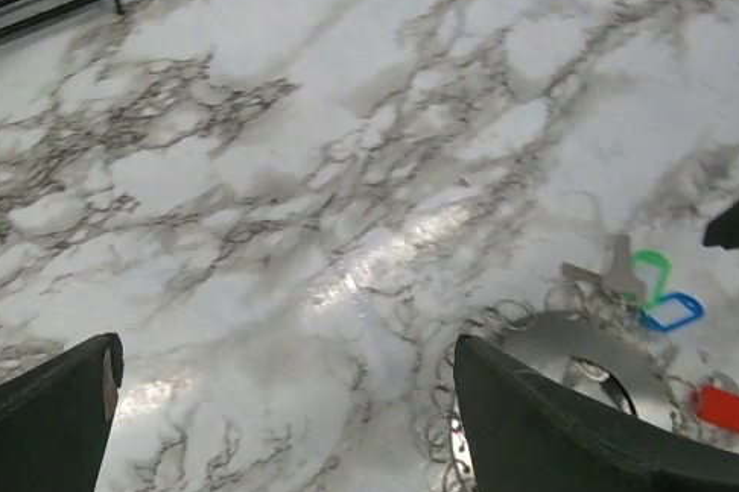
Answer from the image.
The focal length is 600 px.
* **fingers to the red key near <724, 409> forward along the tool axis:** 83 millimetres
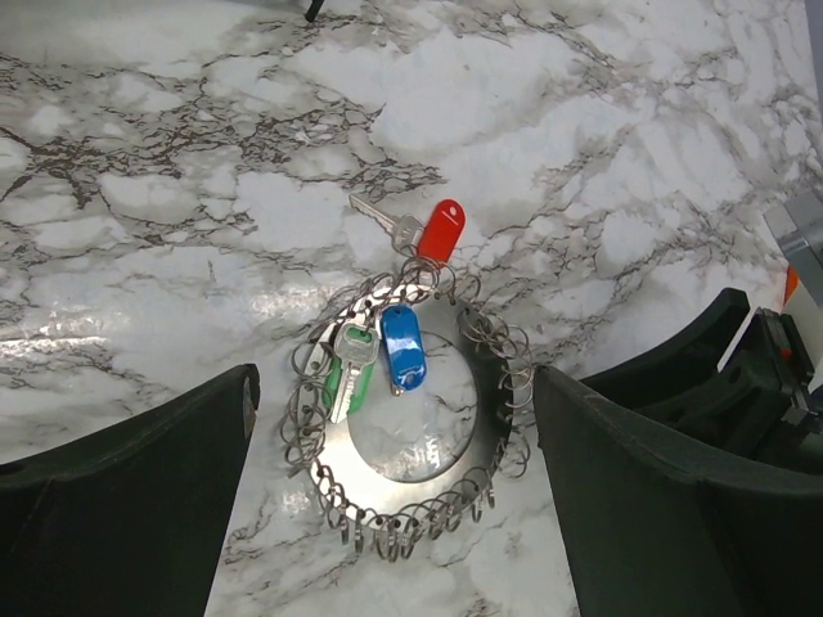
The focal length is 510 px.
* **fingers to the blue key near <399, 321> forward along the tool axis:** 94 millimetres
